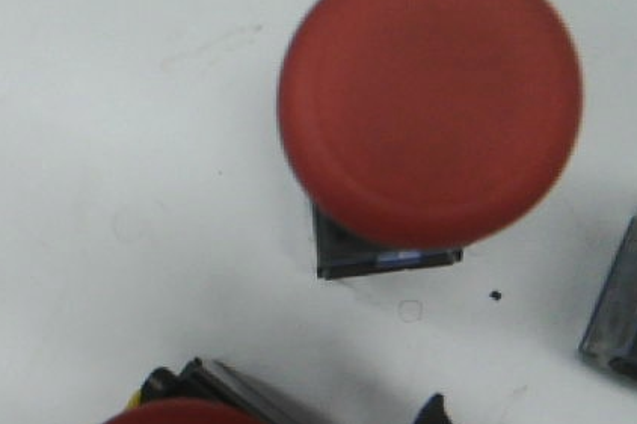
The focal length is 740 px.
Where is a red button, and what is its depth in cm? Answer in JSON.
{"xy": [432, 98], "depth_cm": 9.4}
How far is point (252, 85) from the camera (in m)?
0.17
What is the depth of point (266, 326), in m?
0.17
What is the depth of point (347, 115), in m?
0.09
